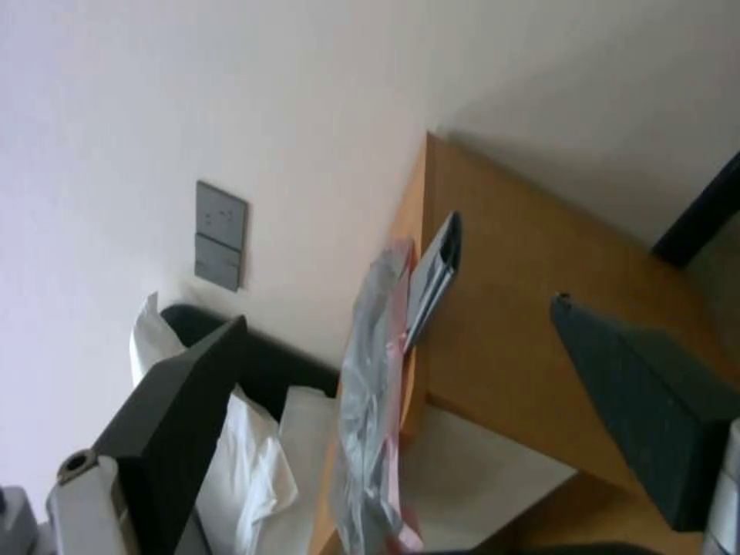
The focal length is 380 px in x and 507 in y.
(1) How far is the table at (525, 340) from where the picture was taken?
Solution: 14.4 inches
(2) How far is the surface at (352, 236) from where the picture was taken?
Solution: 25.8 inches
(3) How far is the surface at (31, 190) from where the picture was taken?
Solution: 27.4 inches
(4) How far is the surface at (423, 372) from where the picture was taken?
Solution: 11.8 inches
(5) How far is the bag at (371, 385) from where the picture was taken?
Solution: 13.3 inches
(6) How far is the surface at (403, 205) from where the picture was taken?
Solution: 22.4 inches
